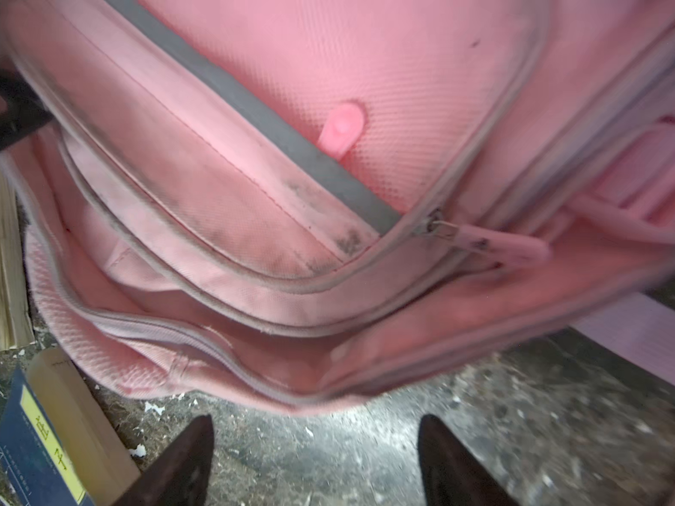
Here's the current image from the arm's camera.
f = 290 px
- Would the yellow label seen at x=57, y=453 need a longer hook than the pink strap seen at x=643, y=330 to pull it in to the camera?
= yes
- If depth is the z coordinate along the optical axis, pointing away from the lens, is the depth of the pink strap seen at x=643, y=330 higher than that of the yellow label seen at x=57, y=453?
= no
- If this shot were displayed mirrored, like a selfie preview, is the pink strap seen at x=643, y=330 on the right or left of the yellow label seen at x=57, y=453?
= left
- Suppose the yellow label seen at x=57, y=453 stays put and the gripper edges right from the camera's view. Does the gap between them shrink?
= no
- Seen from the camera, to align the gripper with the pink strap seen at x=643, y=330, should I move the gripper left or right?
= right
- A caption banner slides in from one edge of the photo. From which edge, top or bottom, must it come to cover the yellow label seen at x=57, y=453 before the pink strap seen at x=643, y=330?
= bottom
